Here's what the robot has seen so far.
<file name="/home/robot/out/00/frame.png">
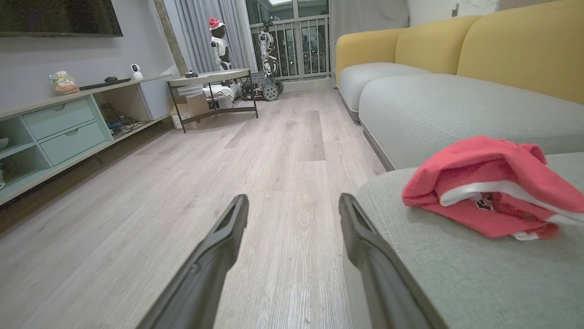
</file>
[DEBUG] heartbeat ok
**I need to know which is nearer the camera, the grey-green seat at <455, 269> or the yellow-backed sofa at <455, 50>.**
The closer one is the grey-green seat.

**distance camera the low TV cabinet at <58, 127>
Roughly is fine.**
Roughly 50 inches from the viewpoint.

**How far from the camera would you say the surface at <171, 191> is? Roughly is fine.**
Close to 48 inches.

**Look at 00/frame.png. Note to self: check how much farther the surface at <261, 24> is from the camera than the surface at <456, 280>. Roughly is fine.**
I'd say 130 inches.

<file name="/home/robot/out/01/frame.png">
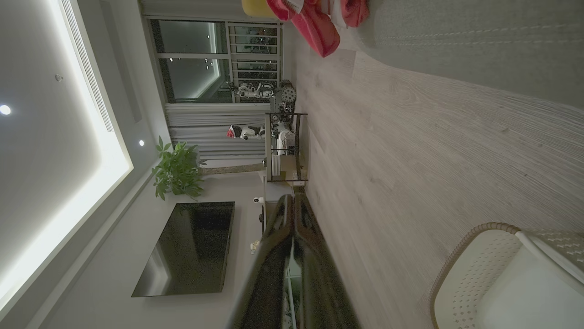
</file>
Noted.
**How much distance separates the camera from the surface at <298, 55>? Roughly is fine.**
It's roughly 119 inches from the lens.

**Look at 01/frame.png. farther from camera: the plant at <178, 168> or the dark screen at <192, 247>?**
The more distant is the plant.

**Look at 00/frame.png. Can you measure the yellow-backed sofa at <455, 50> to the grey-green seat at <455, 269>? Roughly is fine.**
Best guess: 70 inches.

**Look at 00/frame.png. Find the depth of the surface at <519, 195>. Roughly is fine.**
Close to 10 inches.

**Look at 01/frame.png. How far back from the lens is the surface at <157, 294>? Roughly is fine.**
Approximately 81 inches.

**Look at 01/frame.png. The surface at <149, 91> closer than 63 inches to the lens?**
No.

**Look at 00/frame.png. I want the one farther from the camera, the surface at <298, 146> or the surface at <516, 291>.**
The surface at <298, 146> is farther.

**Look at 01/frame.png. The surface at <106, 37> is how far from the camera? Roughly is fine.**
It's roughly 123 inches from the lens.

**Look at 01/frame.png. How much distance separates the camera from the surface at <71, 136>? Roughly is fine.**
I'd say 106 inches.

